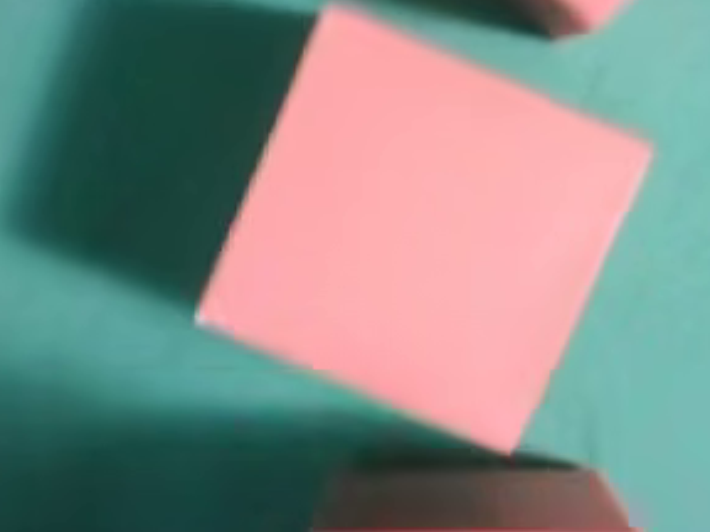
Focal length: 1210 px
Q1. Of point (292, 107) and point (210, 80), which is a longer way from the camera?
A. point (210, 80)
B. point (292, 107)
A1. A

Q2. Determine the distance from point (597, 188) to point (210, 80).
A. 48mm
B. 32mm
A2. A

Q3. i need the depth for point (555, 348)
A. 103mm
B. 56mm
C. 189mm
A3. A

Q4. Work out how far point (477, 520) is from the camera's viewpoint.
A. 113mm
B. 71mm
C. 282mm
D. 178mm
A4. A

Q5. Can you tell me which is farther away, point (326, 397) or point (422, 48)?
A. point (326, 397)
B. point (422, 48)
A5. A

